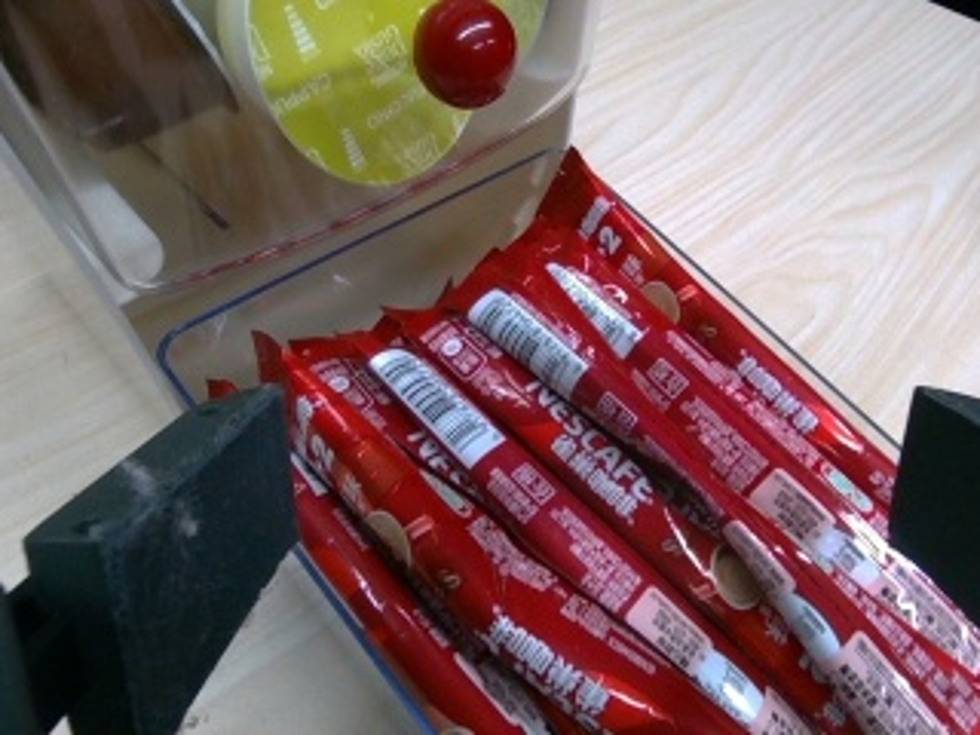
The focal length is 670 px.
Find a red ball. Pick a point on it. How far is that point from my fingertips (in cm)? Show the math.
Where the fingertips would meet: pixel (589, 412), depth: about 11.4 cm
Red ball: pixel (467, 47), depth: about 10.5 cm
Ahead = object depth - fingertip depth = 10.5 - 11.4 = -0.9 cm
Right of the fingertips: about -2.0 cm
Down from the fingertips: about -5.8 cm
Distance = sqrt(ahead^2 + right^2 + down^2) = sqrt((-0.9)^2 + (-2.0)^2 + (-5.8)^2) = 6.2 cm
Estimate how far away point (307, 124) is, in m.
0.117
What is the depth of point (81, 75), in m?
0.092
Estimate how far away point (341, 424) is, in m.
0.132
